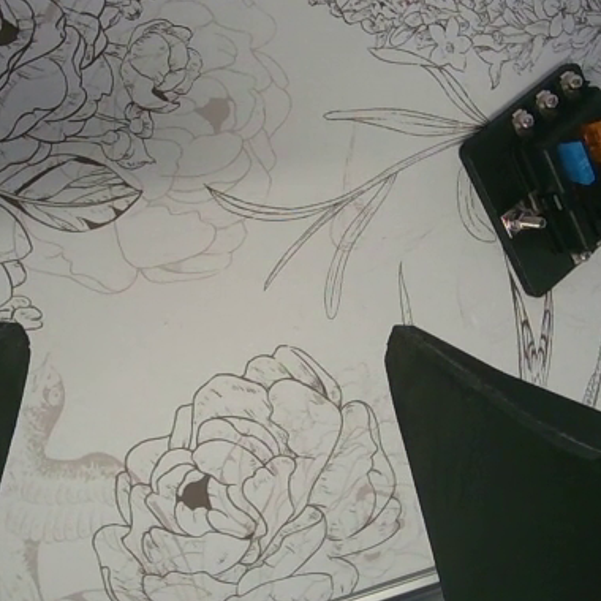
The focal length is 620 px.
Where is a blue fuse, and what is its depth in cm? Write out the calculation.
Location: (571, 152)
Edge pixels: (568, 142), (584, 183)
Apparent size = √((584 - 568)² + (183 - 142)²) = 44 px
Actual size ≈ 1.9 cm
Depth = focal length × actual size / apparent size = 620 × 1.9 / 44 = 26.8 cm
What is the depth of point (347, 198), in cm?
25.5
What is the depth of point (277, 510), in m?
0.271
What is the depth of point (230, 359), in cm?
25.2
